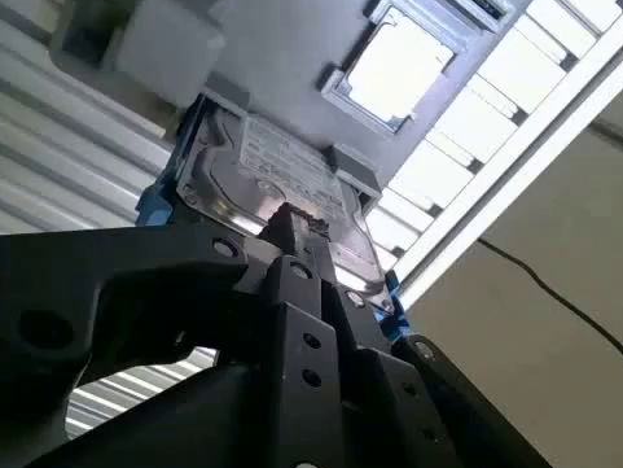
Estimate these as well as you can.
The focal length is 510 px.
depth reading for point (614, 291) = 1.44 meters
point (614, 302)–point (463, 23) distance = 1.43 meters
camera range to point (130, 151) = 0.33 meters
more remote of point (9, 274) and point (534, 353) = point (534, 353)
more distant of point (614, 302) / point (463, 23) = point (614, 302)
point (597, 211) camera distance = 1.32 meters
